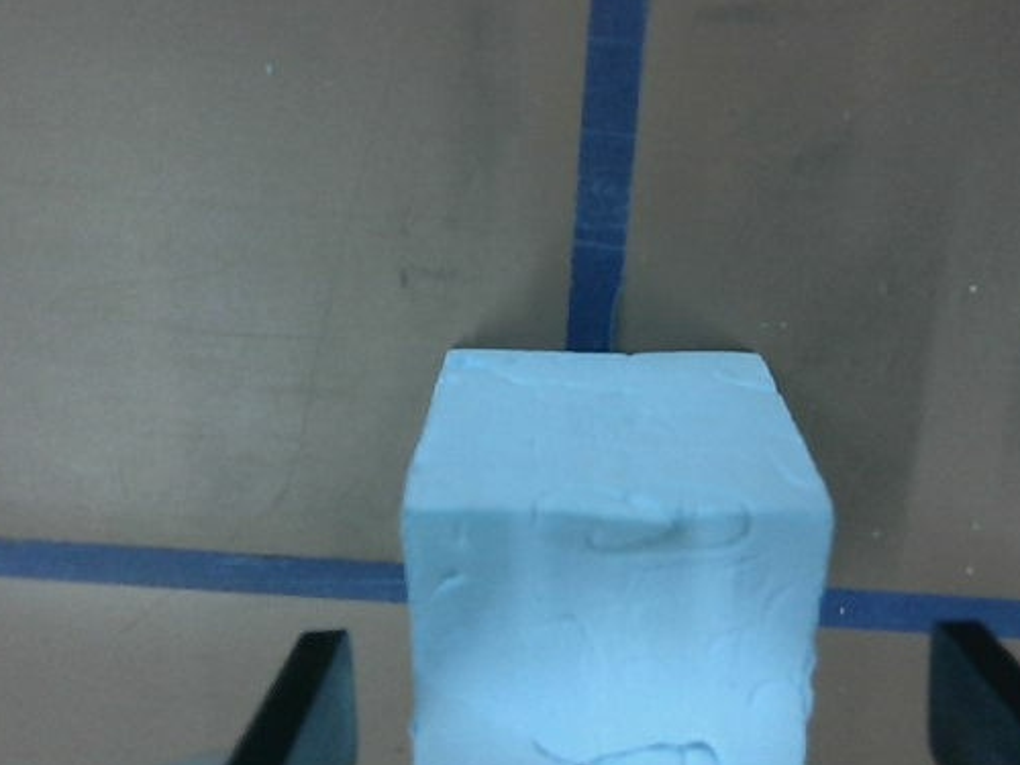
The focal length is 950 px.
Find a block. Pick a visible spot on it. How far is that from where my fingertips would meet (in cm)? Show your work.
Where the fingertips would meet: at (634, 645), depth ≈ 16.0 cm
Block: at (610, 570), depth ≈ 13.2 cm
Forward = object depth - fingertip depth = 13.2 - 16.0 = -2.8 cm
Right of the fingertips ≈ -0.5 cm
Down from the fingertips ≈ -2.1 cm
Straight-line distance = sqrt(forward^2 + right^2 + down^2) = sqrt((-2.8)^2 + (-0.5)^2 + (-2.1)^2) = 3.5 cm
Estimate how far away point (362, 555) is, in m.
0.200
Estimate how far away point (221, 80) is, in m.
0.168
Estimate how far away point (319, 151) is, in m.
0.172
